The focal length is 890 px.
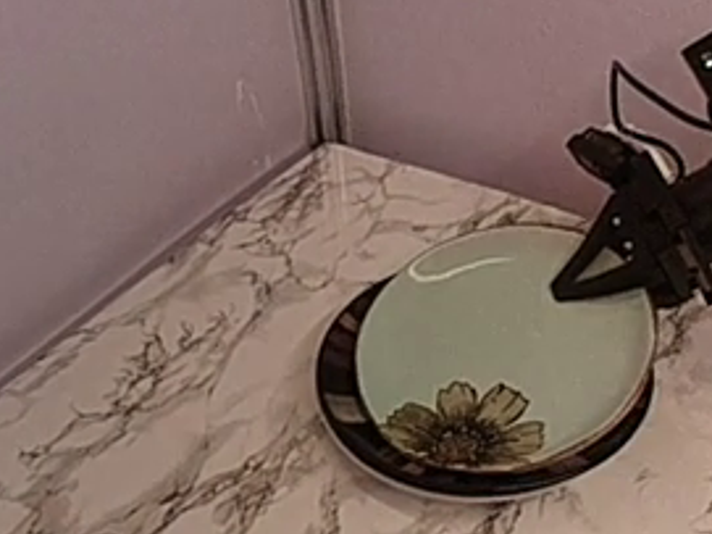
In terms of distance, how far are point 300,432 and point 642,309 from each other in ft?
0.791

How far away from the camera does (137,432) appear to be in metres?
0.597

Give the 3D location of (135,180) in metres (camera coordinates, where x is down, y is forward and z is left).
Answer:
(-0.076, 0.746, 0.188)

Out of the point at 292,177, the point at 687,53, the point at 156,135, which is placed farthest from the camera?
the point at 292,177

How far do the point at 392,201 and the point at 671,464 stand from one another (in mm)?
370

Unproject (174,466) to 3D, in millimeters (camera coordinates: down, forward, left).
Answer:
(132, 569, 120)

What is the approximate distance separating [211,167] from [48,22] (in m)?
0.240

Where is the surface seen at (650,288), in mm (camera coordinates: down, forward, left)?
(10, 550, -189)

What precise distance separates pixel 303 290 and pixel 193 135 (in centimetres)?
19.0

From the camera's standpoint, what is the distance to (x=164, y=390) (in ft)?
2.075

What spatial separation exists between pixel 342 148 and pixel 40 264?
13.70 inches

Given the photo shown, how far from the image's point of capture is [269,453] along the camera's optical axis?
1.887 feet

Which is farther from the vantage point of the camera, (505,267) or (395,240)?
(395,240)

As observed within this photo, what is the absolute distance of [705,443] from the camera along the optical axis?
1.828 ft

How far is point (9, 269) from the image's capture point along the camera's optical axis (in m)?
0.656

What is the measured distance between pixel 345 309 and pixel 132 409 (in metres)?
0.169

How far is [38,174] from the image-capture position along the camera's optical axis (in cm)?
65.5

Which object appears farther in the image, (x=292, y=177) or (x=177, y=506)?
(x=292, y=177)

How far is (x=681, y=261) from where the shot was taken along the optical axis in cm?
52.4

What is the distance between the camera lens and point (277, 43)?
0.855m

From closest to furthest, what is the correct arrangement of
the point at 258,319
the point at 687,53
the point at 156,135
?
the point at 687,53
the point at 258,319
the point at 156,135

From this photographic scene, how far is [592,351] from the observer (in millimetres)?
573

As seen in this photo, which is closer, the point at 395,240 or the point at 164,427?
the point at 164,427
